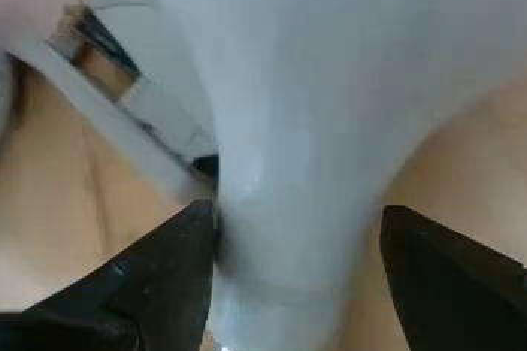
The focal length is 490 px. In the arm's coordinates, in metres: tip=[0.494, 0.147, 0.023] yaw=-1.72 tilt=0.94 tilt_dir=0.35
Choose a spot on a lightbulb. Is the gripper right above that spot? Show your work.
Lightbulb: pixel (357, 66)
Where the gripper would land: (286, 228)
Gap right in the image ≈ 0.029 m
Gap up in the image ≈ 0.017 m
Image right, in the arm's axes = (cos(yaw), sin(yaw)) = (cos(-1.72), sin(-1.72)) = (-0.149, -0.989)
Image up, in the arm's axes = (-sin(yaw), cos(yaw)) = (0.989, -0.149)
Move = gap right × image right + gap up × image up = 0.029 × (-0.149, -0.989) + 0.017 × (0.989, -0.149) = (0.012, -0.031) m
Target = tip + move = (0.494, 0.147) + (0.012, -0.031) = (0.506, 0.116) m
Distance to move = √(0.012² + (-0.031)²) = 0.033 m
Lined up (within 0.02 m)? 0.033 ≥ 0.02, so no
